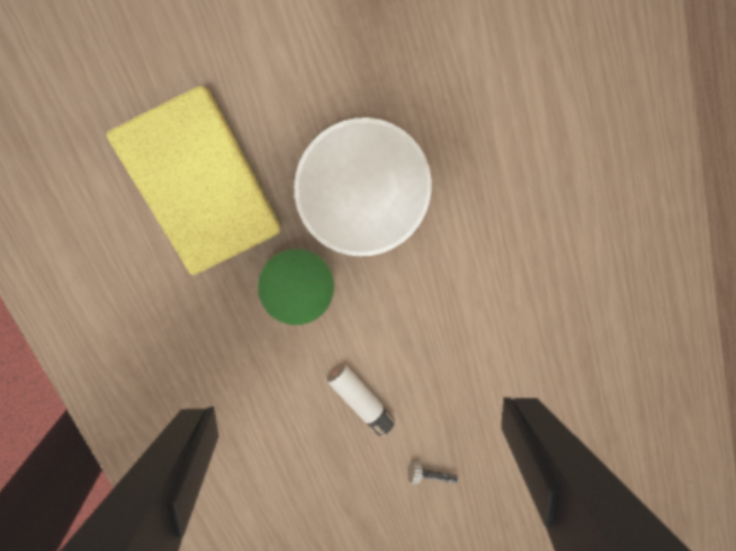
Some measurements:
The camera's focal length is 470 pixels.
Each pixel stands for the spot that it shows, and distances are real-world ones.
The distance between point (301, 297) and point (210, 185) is 10.0 centimetres.
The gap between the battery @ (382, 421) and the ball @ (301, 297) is 5.8 centimetres.
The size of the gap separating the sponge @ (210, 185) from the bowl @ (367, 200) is 1.7 centimetres.
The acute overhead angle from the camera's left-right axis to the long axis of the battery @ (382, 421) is 52°.
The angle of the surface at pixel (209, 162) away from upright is 90°.
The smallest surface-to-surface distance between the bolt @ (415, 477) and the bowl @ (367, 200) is 20.5 centimetres.
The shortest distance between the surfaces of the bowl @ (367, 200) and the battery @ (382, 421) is 9.8 centimetres.
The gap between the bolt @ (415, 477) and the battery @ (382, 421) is 4.9 centimetres.
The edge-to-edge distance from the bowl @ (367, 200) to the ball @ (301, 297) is 0.9 centimetres.
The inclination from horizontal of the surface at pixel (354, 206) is 0°.
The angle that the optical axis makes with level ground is 70°.
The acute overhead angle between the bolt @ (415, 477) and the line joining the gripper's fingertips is 18°.
